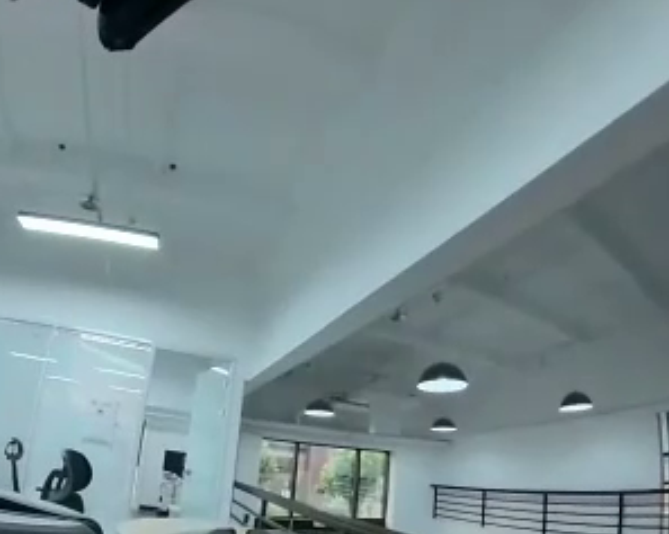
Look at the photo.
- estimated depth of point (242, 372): 3.50 metres
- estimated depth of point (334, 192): 2.65 metres
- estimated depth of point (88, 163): 2.66 metres
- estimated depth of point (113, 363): 2.84 metres
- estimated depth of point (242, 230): 3.56 metres
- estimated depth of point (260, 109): 2.56 metres
